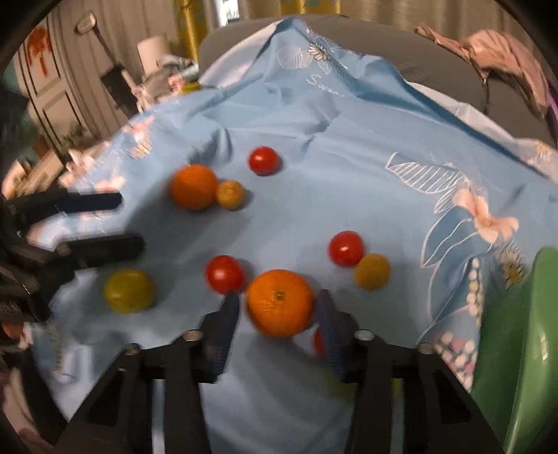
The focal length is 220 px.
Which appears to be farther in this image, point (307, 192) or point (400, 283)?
point (307, 192)

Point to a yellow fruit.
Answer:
(372, 271)

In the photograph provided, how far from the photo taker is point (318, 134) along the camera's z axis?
20.4cm

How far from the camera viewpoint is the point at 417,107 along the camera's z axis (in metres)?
0.31

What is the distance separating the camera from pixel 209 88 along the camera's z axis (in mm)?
461

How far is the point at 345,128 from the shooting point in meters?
0.25

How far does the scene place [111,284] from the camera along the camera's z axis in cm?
12.5

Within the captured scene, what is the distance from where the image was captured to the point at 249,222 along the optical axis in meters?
0.19

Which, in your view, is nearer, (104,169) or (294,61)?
(104,169)

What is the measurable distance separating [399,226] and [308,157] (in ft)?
0.38

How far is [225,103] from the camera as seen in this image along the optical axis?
13.48 inches

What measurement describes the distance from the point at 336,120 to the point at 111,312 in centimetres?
35.1

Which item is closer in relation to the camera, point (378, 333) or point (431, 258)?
point (378, 333)

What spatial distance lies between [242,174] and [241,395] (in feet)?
0.67

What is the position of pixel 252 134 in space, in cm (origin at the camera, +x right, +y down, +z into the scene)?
(-2.9, -12.0, 22.6)

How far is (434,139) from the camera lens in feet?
0.83

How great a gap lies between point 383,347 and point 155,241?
19.3cm

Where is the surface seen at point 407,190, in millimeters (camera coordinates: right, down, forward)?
(127, -48, 180)

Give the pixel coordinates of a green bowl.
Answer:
(515, 349)
